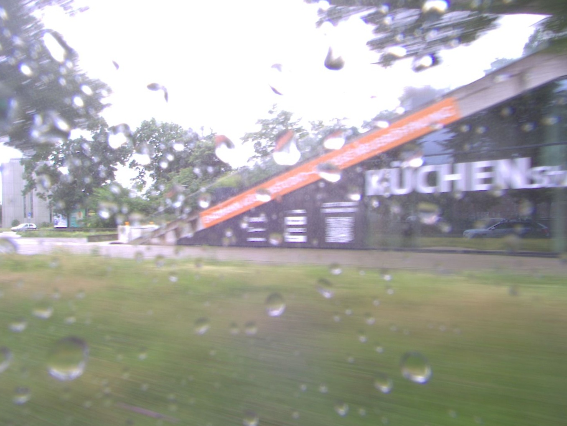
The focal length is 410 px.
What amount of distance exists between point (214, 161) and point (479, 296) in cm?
4955

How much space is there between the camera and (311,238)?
17492 millimetres

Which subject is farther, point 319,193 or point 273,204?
point 273,204

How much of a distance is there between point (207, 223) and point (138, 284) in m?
12.9

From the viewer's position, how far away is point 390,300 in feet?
20.9

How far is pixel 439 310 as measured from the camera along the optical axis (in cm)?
548

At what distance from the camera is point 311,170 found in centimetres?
1753

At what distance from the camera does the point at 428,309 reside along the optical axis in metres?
5.84

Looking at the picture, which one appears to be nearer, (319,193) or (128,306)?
(128,306)

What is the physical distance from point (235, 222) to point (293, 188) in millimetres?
3415

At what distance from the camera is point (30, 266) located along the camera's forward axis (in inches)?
420

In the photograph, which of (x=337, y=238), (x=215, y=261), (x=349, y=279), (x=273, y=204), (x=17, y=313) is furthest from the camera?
(x=273, y=204)

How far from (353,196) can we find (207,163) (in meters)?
42.1

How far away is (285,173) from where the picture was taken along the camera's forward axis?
18.1 meters

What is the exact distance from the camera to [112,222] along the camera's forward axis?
165 ft

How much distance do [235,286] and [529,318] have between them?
452 cm

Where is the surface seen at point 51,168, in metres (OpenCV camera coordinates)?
(-33.00, -6.07, 55.80)

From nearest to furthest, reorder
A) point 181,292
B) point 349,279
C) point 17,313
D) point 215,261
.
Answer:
point 17,313 < point 181,292 < point 349,279 < point 215,261

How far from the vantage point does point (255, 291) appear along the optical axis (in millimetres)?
7391

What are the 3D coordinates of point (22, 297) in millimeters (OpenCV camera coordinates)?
(-4119, 1281, 6083)

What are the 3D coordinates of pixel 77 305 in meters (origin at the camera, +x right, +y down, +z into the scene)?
(-3.12, 1.34, 5.89)

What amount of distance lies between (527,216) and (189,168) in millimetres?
46879

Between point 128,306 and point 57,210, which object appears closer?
point 128,306
